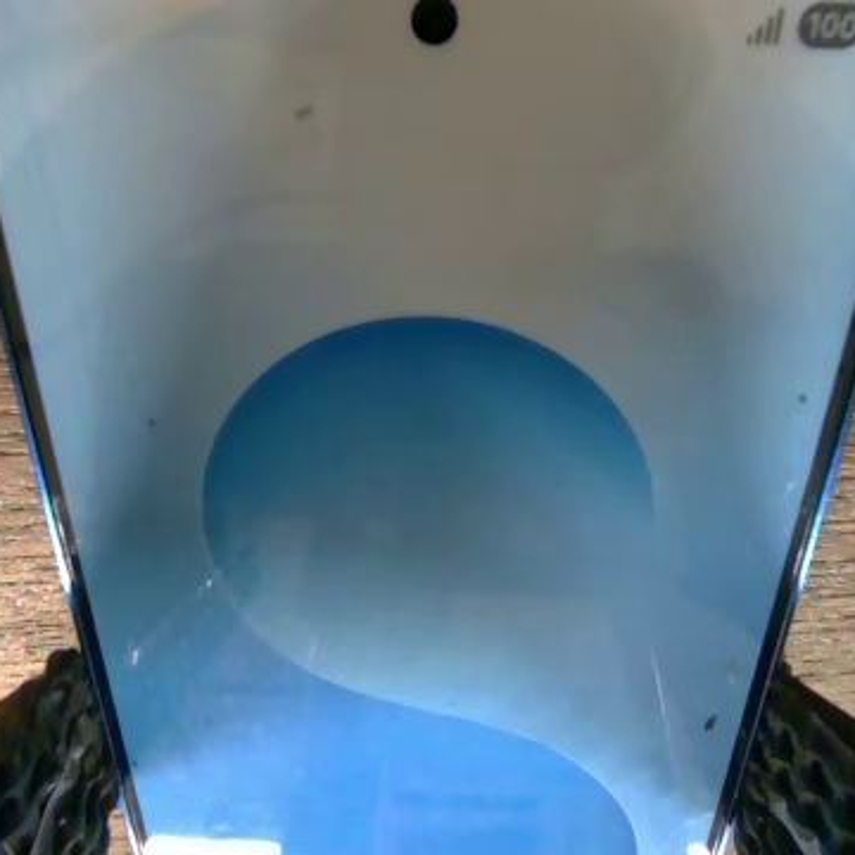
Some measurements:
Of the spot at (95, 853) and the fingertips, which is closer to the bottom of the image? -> the spot at (95, 853)
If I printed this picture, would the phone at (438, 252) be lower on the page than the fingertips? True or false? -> false
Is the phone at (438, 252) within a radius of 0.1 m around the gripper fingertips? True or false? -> true
